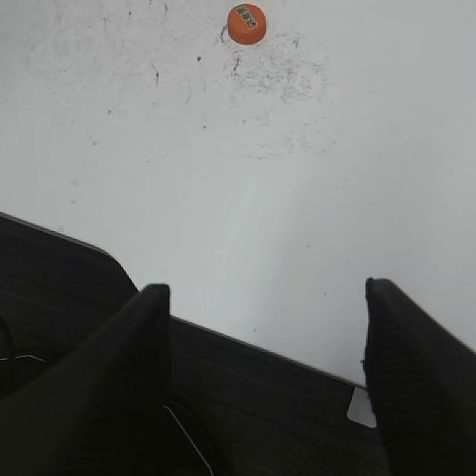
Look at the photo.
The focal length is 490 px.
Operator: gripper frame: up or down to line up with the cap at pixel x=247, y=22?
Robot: up
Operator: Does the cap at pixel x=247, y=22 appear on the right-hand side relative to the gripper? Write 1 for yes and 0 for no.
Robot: 0
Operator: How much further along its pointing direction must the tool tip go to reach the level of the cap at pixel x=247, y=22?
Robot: 11.7 inches
